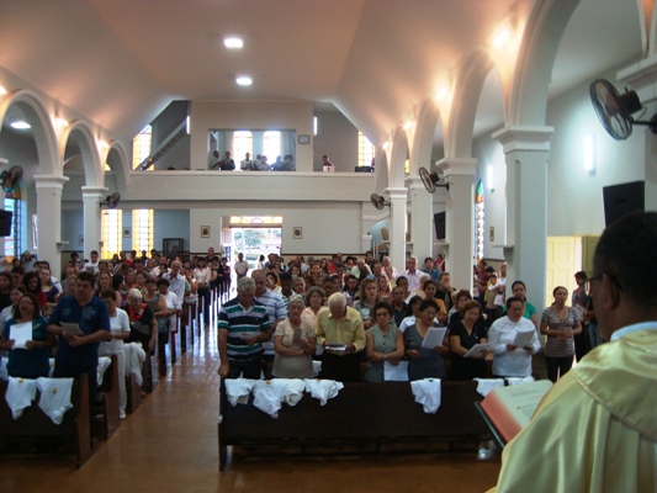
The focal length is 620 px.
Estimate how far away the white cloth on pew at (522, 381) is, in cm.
574.8
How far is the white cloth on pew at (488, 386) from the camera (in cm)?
567.6
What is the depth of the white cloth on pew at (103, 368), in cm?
639.5
